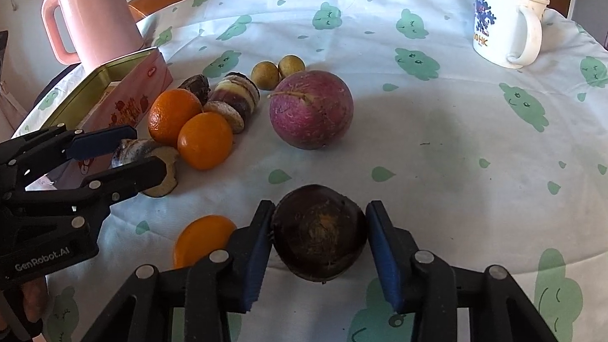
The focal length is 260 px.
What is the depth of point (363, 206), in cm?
13.7
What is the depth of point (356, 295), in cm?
10.2
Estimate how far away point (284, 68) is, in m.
0.221
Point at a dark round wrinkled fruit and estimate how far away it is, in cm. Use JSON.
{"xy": [318, 233], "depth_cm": 9.7}
